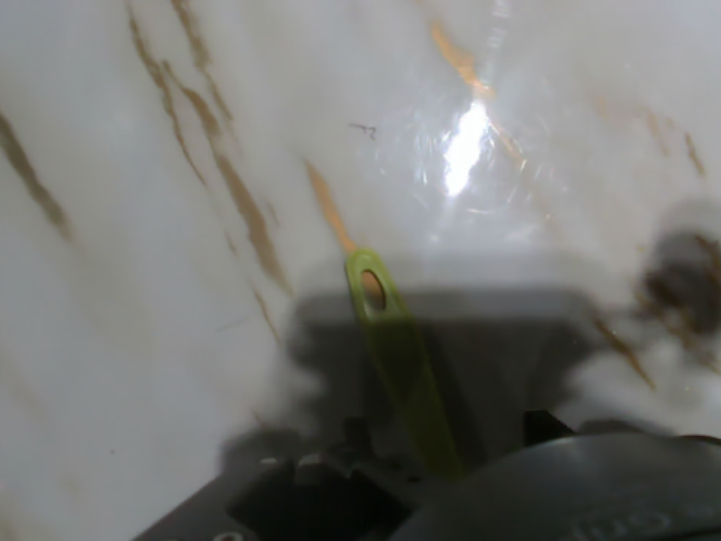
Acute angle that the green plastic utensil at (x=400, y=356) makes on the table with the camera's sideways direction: 70 deg
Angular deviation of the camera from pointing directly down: 4 deg
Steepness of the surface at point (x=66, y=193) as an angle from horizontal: 0 deg
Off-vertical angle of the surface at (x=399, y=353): 90 deg
